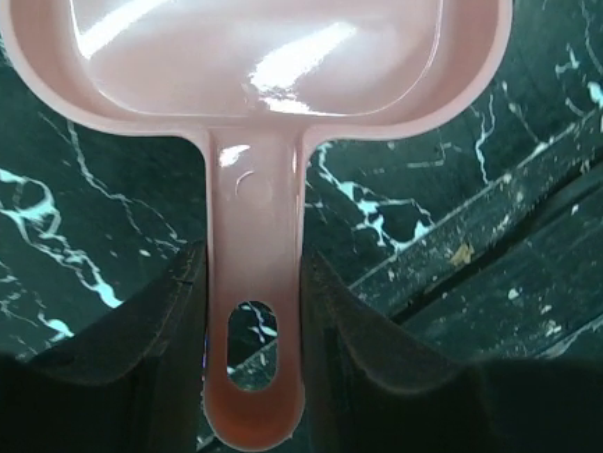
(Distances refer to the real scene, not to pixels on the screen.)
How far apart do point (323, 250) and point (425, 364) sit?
19.6 centimetres

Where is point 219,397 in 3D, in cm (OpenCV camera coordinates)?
(-2.1, 4.4, 14.3)

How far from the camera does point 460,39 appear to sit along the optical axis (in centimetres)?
15.5

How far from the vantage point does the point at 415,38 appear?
160 mm

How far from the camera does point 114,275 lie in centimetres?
26.8

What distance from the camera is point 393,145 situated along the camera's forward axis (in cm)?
25.3

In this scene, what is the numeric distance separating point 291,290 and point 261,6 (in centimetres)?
8.0

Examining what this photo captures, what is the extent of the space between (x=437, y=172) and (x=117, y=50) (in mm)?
162

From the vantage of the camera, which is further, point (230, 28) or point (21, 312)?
point (21, 312)

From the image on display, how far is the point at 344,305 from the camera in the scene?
4.03 inches

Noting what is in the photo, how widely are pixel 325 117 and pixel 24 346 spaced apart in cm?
21.5

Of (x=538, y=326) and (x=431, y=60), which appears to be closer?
(x=431, y=60)

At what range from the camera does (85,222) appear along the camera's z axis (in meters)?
0.255

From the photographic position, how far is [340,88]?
0.160 meters

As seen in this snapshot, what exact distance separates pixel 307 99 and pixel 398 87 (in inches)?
1.09

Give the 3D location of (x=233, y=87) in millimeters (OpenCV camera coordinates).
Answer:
(-20, -41, 156)

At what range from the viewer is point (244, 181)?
0.453 ft

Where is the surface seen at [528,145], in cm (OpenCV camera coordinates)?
(10.5, -3.8, 25.9)

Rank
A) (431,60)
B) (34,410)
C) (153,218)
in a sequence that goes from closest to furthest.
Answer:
(34,410), (431,60), (153,218)

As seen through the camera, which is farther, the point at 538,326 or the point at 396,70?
the point at 538,326

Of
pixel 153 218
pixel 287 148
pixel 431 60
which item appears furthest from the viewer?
pixel 153 218

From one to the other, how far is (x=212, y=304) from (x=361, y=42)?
0.086m

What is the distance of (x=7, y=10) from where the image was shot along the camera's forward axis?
0.130 meters
